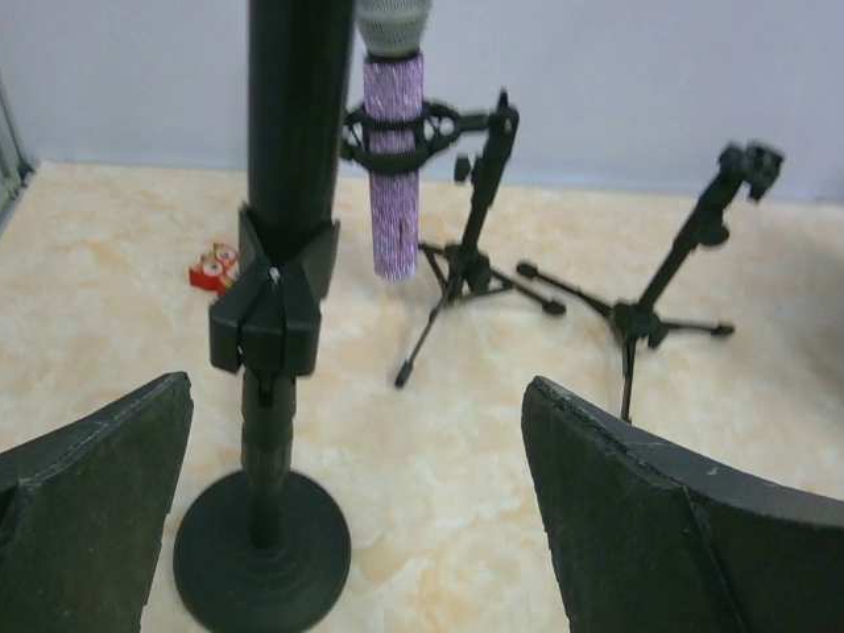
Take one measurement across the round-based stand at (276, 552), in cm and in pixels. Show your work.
Real size ≈ 10.7 cm
Edge pixels: (174, 552), (350, 552)
Size in pixels = 350 - 174 = 176 px
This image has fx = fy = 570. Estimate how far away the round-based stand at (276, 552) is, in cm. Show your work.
Distance from the camera = focal length × real size / size in pixels = 570 × 10.7 / 176 = 34.7 cm
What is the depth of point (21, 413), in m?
0.411
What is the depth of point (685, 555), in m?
0.076
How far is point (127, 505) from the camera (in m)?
0.108
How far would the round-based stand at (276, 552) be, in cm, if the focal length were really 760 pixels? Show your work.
Distance from the camera = focal length × real size / size in pixels = 760 × 10.7 / 176 = 46.2 cm
